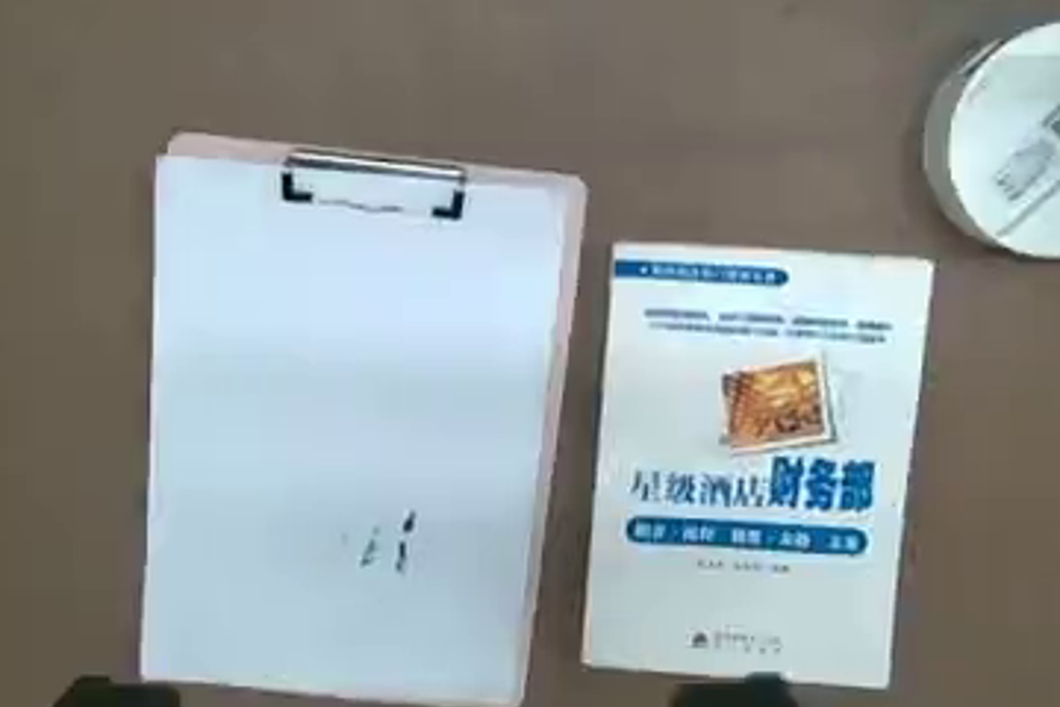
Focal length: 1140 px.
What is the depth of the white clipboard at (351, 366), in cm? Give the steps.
Physical size ≈ 30.9 cm
Opposite edges: (317, 692), (374, 156)
Size in pixels = √((374 − 317)² + (692 − 156)²) = 539 px
Depth = focal length × physical size ÷ size in pixels = 1140 × 30.9 ÷ 539 = 65.4 cm
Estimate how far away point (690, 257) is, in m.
0.601
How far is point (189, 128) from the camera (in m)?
0.603
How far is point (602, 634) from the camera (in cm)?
64.4
